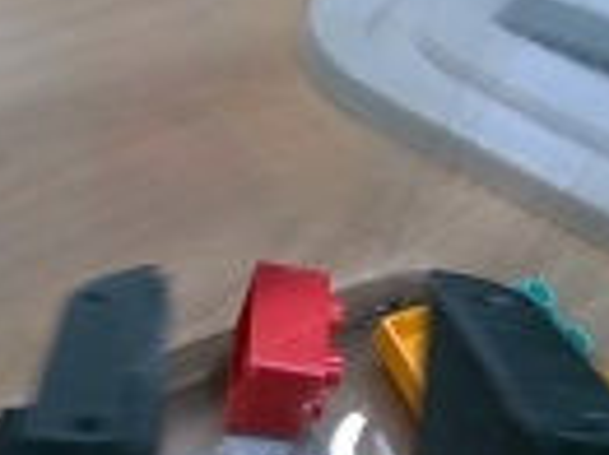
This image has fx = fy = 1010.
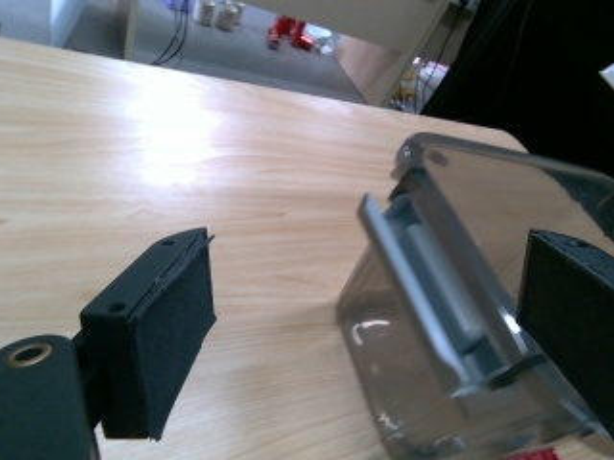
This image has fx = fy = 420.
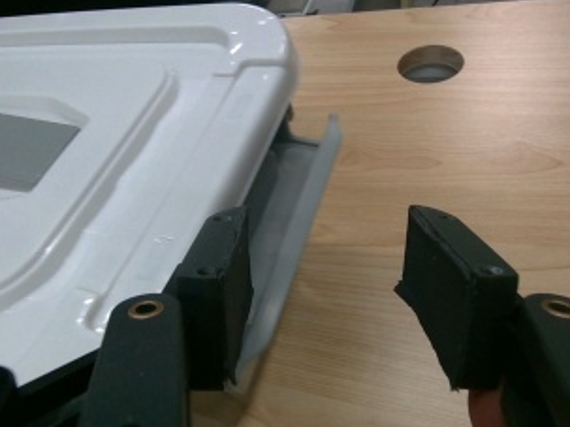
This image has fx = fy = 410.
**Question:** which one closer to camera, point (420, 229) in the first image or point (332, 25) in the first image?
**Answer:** point (332, 25) in the first image

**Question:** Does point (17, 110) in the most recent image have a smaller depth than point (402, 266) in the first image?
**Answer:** yes

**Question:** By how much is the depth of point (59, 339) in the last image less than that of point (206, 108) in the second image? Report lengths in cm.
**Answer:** 28.3 cm

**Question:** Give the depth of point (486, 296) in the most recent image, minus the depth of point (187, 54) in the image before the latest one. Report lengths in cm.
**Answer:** -166.8 cm

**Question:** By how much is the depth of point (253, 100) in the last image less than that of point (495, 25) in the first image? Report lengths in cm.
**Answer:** 10.3 cm

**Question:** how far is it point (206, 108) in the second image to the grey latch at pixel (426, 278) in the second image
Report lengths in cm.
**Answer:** 28.7 cm

